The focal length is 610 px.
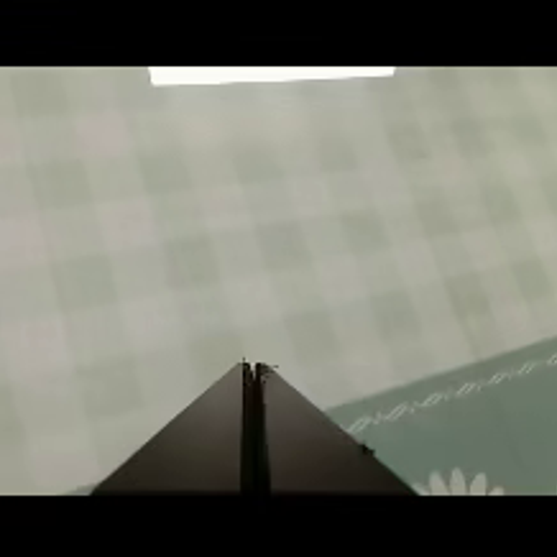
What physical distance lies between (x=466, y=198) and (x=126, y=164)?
316 millimetres

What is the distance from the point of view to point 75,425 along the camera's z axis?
393 millimetres

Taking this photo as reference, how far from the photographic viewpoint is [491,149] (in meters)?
0.622

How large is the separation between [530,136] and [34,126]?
0.481 metres

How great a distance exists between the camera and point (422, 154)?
0.587 meters

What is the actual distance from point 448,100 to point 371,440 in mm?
356

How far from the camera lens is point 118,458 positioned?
0.396 metres

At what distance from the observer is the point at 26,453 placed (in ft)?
1.238

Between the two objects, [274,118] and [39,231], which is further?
[274,118]

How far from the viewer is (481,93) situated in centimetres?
64.6

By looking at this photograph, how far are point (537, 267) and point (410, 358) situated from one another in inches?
7.07

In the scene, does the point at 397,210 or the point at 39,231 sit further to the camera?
the point at 397,210

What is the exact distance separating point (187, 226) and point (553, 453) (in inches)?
14.09

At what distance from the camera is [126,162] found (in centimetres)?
47.1

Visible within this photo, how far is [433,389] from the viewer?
0.499m

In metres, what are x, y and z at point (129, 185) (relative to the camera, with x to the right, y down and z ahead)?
(-0.114, -0.071, 0.466)

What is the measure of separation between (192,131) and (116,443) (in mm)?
254

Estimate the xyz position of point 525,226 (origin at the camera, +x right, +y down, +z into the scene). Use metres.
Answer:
(0.237, -0.050, 0.599)

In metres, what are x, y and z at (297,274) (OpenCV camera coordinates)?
(0.015, -0.003, 0.492)

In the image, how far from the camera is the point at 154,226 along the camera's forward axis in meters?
0.461
